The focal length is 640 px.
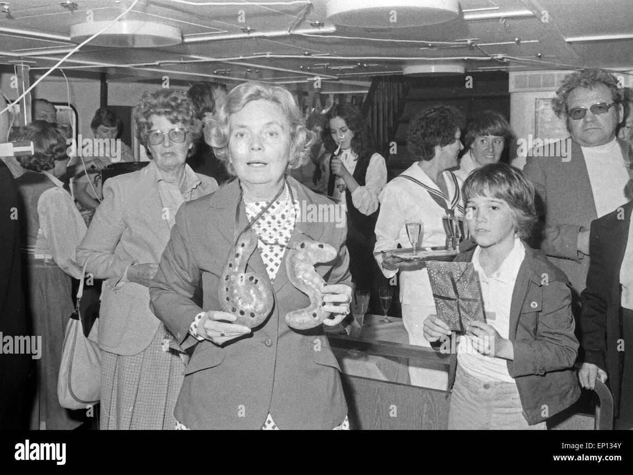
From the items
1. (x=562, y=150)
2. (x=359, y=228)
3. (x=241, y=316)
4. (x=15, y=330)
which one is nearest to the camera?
(x=241, y=316)

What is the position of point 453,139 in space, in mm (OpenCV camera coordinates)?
(586, -416, 2721)

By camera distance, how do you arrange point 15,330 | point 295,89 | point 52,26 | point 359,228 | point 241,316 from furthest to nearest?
point 295,89
point 359,228
point 52,26
point 15,330
point 241,316

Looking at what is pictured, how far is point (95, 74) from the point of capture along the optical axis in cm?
428

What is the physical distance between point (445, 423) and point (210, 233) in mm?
1196

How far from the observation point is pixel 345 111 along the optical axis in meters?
3.43

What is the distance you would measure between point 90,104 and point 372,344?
2.75 m

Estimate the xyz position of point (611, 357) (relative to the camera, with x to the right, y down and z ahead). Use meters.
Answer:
(0.93, 0.38, 2.02)

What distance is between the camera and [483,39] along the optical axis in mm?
3107

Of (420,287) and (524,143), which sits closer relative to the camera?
(420,287)

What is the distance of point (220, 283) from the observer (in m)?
1.46

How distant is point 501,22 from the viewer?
2705 mm

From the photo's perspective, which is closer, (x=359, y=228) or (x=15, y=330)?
(x=15, y=330)

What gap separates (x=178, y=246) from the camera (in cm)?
152

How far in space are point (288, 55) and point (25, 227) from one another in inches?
68.4

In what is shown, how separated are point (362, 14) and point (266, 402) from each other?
135 cm

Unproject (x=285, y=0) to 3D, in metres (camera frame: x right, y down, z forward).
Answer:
(-0.12, -0.89, 2.39)

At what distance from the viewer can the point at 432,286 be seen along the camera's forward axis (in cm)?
173

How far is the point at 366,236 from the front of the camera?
3615mm

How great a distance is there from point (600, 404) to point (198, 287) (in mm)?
1225

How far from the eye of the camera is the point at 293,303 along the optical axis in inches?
59.9

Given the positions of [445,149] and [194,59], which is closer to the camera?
[445,149]

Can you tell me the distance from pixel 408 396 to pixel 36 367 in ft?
5.27
